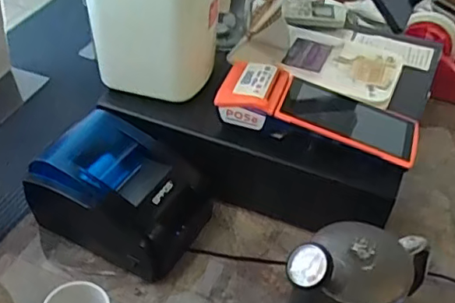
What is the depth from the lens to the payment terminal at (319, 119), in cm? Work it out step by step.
Edge pixels: (221, 83), (418, 145)
Real span across the view ≈ 23.0 cm
Span in pixels = √((418 − 221)² + (145 − 83)²) = 207 px
Focal length ≈ 540 px
Depth = focal length × real span ÷ span in pixels = 540 × 23.0 ÷ 207 = 60.0 cm
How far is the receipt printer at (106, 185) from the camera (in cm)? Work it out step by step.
Edge pixels: (45, 149), (195, 239)
Real span across the view ≈ 20.1 cm
Span in pixels = √((195 − 45)² + (239 − 149)²) = 175 px
Depth = focal length × real span ÷ span in pixels = 540 × 20.1 ÷ 175 = 62.0 cm
